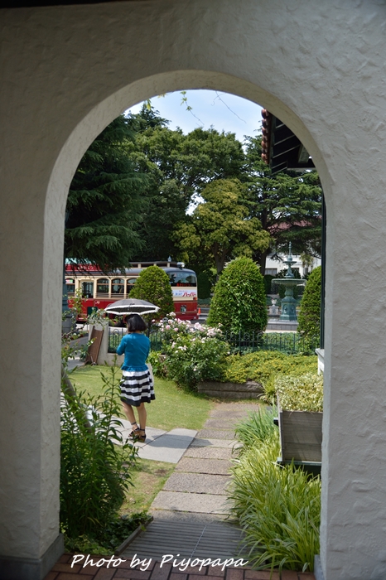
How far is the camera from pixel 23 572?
3148 mm

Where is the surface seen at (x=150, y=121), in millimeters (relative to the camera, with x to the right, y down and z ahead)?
(-2749, -10862, 35094)

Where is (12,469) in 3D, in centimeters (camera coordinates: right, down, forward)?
(-108, 107, 324)

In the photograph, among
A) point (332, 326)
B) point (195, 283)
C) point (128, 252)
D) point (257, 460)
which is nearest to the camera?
point (332, 326)

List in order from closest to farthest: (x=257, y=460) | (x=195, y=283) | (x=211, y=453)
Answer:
(x=257, y=460), (x=211, y=453), (x=195, y=283)

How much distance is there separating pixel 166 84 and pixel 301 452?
3287 mm

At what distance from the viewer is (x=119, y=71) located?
3.21m

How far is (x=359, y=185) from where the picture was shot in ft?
9.89

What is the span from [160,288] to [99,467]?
11.8m

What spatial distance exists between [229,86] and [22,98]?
49.5 inches

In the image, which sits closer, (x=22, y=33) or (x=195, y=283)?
(x=22, y=33)

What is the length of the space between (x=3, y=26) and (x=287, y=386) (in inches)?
164

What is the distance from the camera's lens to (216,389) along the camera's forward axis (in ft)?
34.3

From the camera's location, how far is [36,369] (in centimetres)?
322

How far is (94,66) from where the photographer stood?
10.6ft

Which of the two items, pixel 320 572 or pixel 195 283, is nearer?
pixel 320 572

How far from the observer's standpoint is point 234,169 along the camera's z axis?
33969mm

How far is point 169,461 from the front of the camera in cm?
626

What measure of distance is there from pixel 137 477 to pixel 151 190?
89.1 ft

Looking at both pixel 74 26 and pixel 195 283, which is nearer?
pixel 74 26

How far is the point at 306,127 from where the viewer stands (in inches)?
120

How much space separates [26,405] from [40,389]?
127mm

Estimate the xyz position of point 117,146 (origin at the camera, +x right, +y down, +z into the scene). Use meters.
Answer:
(-2.45, -4.66, 17.64)
